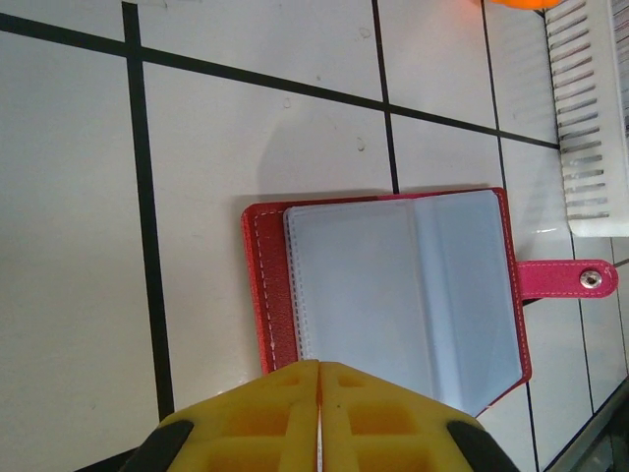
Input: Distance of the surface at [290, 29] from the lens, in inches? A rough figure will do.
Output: Roughly 5 in from the viewpoint.
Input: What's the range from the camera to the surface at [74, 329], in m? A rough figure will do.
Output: That's 0.09 m.
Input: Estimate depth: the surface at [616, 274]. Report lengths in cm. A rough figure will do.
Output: I'd estimate 20 cm.
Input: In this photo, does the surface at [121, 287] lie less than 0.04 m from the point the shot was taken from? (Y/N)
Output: N
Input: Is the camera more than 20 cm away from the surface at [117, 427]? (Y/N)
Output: N
